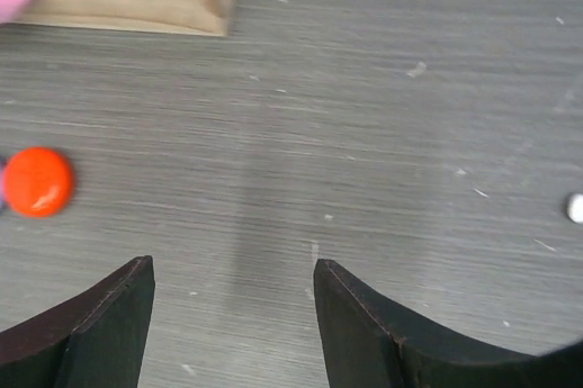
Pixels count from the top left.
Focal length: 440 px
Q1. Which way must you shift to be aligned with the white earbud: left or right?
A1. right

Q2. What's the z-distance of the white earbud from the camera?
A2. roughly 0.259 m

